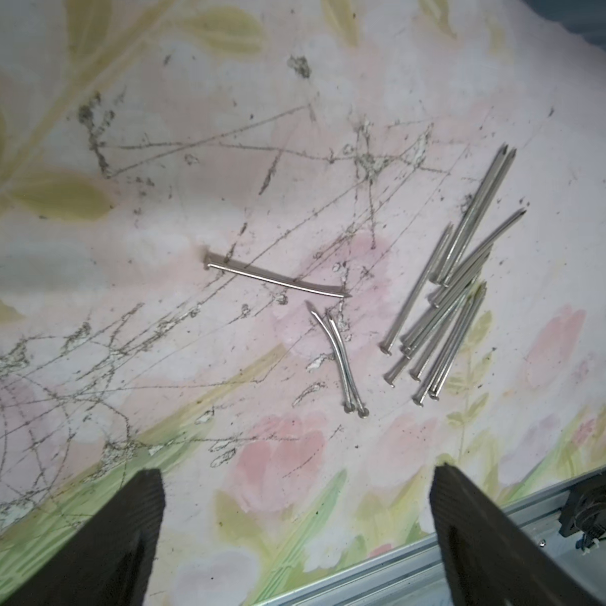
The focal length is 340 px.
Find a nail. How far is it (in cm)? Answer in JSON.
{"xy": [446, 234], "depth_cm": 18.3}
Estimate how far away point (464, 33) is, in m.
0.15
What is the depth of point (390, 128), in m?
0.15
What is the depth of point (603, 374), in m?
0.30
